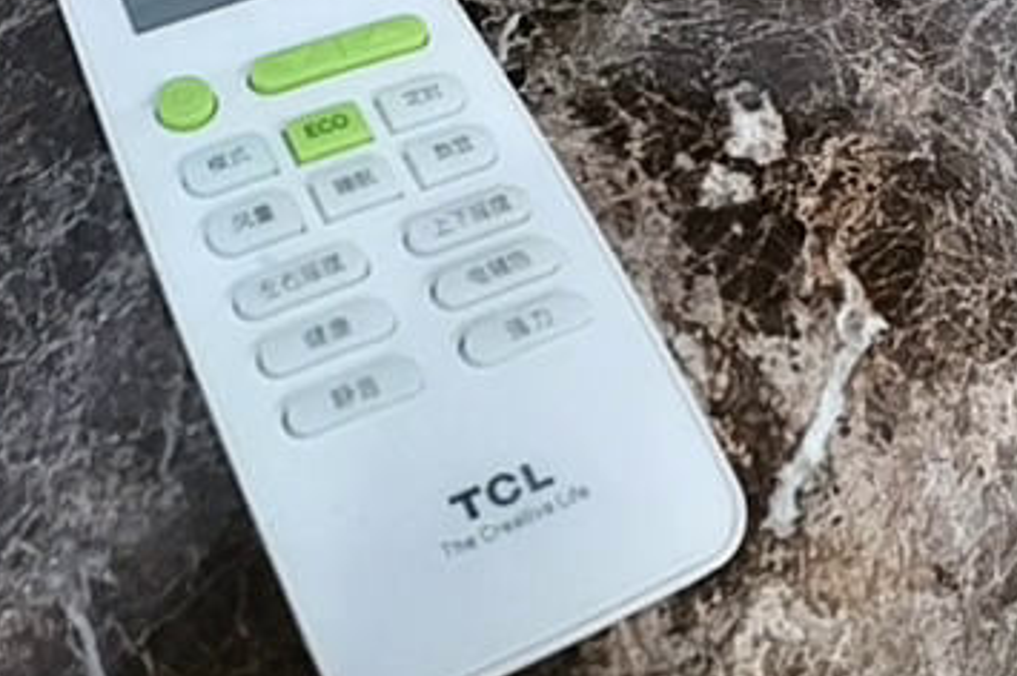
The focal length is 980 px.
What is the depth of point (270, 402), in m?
0.11
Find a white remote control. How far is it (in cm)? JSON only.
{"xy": [471, 451], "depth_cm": 11.3}
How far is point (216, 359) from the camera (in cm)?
11.6
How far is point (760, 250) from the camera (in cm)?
14.5
